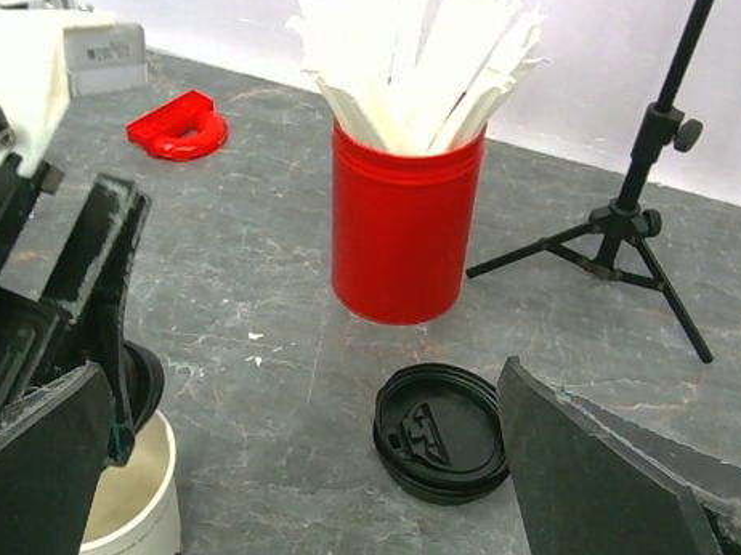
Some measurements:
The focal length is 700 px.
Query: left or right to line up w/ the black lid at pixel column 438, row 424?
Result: It's right for the black lid at pixel column 438, row 424.
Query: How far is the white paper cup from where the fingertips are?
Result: 20.9 centimetres away.
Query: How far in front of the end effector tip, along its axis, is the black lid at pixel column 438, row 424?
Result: The black lid at pixel column 438, row 424 is 14.0 centimetres ahead.
